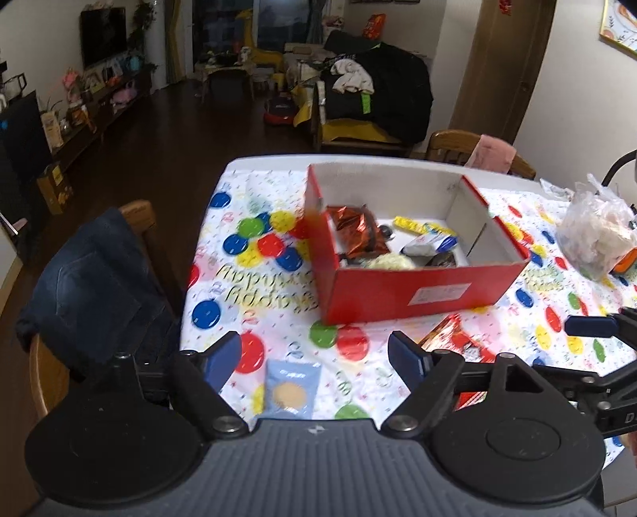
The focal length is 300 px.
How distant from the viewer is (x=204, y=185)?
5.887 feet

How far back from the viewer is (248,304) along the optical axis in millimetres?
376

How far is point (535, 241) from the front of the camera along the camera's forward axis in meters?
0.544

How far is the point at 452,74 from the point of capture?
1.792 meters

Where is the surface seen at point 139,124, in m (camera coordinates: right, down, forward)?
(-1.890, -1.512, 2.526)

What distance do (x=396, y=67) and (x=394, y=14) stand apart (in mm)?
1119

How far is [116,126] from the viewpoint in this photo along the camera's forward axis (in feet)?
8.256

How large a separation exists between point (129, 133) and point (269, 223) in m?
2.903

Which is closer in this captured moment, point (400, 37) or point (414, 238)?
point (414, 238)

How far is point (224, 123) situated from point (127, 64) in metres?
2.153

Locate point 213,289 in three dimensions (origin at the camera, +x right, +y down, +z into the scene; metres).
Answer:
(-0.138, 0.033, 0.387)

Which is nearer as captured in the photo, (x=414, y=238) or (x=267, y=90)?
(x=414, y=238)

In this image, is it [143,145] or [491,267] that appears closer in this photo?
[491,267]

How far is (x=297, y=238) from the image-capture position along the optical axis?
46.8cm

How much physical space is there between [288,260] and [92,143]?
3101 mm

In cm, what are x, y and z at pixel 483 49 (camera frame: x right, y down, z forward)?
(135.1, -173.1, 161.9)

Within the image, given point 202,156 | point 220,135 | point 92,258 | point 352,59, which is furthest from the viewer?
point 220,135

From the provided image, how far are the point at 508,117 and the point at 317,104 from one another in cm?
185.4

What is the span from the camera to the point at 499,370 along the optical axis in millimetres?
80

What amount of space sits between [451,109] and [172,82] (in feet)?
13.003

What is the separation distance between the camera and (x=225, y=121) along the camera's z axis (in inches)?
101.31

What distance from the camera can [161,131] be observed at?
2379mm

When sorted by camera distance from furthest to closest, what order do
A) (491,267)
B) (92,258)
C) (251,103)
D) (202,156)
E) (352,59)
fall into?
(251,103)
(202,156)
(352,59)
(92,258)
(491,267)
